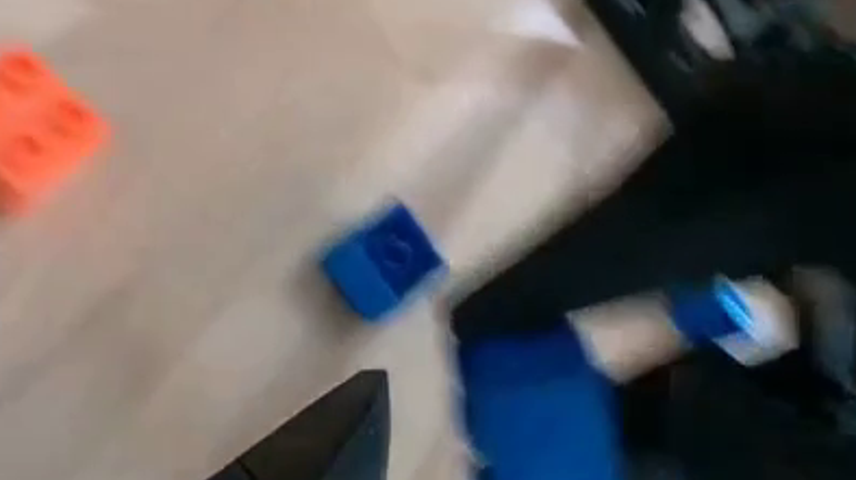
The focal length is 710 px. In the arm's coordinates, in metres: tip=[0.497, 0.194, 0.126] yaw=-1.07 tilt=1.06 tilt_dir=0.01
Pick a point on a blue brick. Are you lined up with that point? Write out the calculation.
Blue brick: pixel (379, 261)
Spot straight below the gripper: (522, 392)
Offset right in the image ≈ 0.036 m, ignoring height (the point only appears left of the landing spot because of the viewpoint)
Offset up in the image ≈ 0.082 m
Image right, in the arm's axes = (cos(yaw), sin(yaw)) = (cos(-1.07), sin(-1.07)) = (0.480, -0.877)
Image up, in the arm's axes = (-sin(yaw), cos(yaw)) = (0.877, 0.480)
Move = offset right * image right + offset up * image up = 0.036 * (0.480, -0.877) + 0.082 * (0.877, 0.480) = (0.089, 0.008) m
Goal = tip + move = (0.497, 0.194) + (0.089, 0.008) = (0.586, 0.202) m
Distance to move = sqrt(0.089^2 + 0.008^2) = 0.089 m
Lined up (within 0.02 m)? 0.089 >= 0.02, so no
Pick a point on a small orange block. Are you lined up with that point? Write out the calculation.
Small orange block: pixel (7, 129)
Spot straight below the gripper: (522, 392)
Offset right in the image ≈ -0.075 m
Offset up in the image ≈ 0.076 m
Image right, in the arm's axes = (cos(yaw), sin(yaw)) = (cos(-1.07), sin(-1.07)) = (0.480, -0.877)
Image up, in the arm's axes = (-sin(yaw), cos(yaw)) = (0.877, 0.480)
Move = offset right * image right + offset up * image up = -0.075 * (0.480, -0.877) + 0.076 * (0.877, 0.480) = (0.031, 0.102) m
Goal = tip + move = (0.497, 0.194) + (0.031, 0.102) = (0.528, 0.296) m
Distance to move = sqrt(0.031^2 + 0.102^2) = 0.107 m
Lined up (within 0.02 m)? 0.107 >= 0.02, so no
